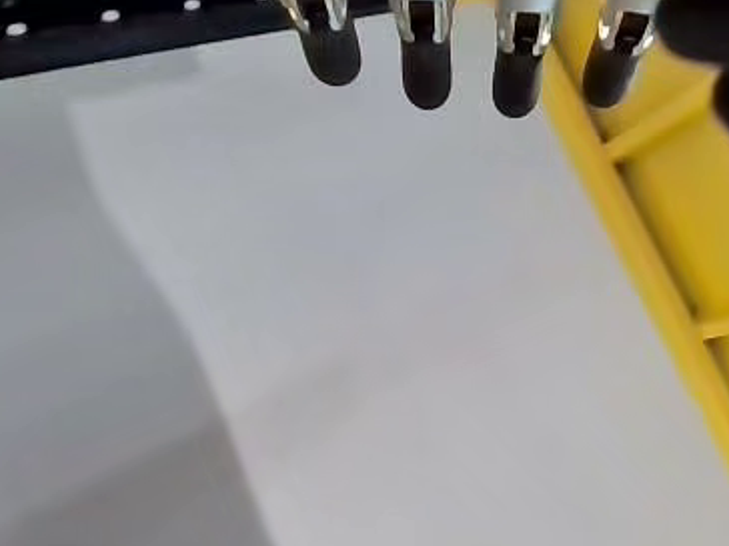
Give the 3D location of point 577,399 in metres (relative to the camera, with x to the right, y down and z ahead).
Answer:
(0.313, 0.186, 0.887)

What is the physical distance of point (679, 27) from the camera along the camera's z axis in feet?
0.208

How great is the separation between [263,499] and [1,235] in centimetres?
37.8

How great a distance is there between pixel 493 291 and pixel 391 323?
0.174 meters

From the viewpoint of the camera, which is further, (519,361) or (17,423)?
(519,361)

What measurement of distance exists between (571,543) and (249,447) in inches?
17.57

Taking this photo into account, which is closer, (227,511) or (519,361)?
(227,511)

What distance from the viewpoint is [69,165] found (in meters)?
0.746

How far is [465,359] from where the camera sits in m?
0.841

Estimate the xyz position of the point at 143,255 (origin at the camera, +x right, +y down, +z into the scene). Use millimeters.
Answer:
(-239, -20, 739)

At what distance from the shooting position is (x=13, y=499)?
0.624m

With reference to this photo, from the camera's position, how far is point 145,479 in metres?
0.664

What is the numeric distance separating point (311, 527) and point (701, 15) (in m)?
0.714

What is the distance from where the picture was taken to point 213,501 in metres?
0.677

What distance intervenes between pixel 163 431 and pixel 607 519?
0.593m

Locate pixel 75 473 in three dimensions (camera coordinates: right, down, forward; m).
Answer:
(-0.268, 0.189, 0.647)

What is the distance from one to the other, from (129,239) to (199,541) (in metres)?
0.328

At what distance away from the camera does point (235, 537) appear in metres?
0.671

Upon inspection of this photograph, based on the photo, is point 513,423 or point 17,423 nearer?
point 17,423

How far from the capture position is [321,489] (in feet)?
2.359

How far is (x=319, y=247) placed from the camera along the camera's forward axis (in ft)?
2.680
